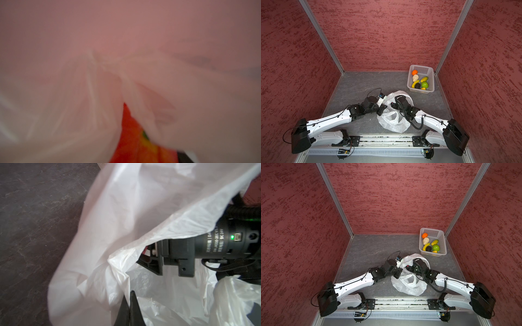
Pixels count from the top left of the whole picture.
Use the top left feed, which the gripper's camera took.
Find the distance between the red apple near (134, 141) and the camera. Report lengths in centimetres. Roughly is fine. 6
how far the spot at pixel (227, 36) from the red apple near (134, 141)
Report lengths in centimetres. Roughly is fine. 21
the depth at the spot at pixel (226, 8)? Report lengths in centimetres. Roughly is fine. 16
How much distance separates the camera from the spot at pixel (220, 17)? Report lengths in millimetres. 160
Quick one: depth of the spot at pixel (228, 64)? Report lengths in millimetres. 143
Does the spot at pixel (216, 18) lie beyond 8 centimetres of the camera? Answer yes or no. Yes
